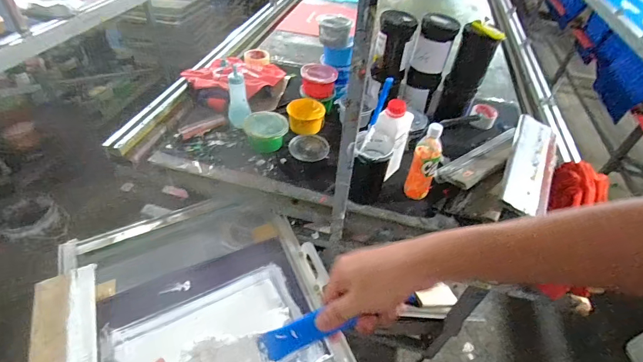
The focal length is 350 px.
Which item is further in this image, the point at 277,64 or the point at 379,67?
the point at 277,64

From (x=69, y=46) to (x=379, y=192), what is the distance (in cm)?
186.3

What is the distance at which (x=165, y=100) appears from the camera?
3.410ft

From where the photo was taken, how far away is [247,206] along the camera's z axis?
3.003 feet

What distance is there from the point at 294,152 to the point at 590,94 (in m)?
2.198

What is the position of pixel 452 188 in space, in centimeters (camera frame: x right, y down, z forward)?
(33.4, 1.8, 87.7)

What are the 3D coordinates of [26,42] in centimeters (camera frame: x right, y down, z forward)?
(-100.9, -47.5, 120.2)

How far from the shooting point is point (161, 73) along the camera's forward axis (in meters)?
2.167

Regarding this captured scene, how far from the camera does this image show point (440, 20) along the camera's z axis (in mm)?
921

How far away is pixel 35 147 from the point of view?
4.996 ft

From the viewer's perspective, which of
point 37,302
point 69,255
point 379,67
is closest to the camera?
point 37,302

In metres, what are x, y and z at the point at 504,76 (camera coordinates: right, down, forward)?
(0.748, -0.427, 1.393)

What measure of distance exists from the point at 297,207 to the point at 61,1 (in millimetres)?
1258

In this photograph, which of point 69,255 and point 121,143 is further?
point 121,143

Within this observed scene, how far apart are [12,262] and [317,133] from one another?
4.160ft

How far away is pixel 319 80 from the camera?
3.373 feet

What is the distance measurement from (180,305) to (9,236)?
3.412ft

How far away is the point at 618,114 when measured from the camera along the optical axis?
6.319 ft

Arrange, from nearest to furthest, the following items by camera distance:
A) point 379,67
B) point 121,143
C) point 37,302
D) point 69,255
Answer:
point 37,302 → point 69,255 → point 121,143 → point 379,67

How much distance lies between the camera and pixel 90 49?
1.867m

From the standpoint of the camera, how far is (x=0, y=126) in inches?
55.72

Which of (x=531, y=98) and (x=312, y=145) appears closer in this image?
(x=312, y=145)

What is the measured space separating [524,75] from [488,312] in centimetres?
95.4
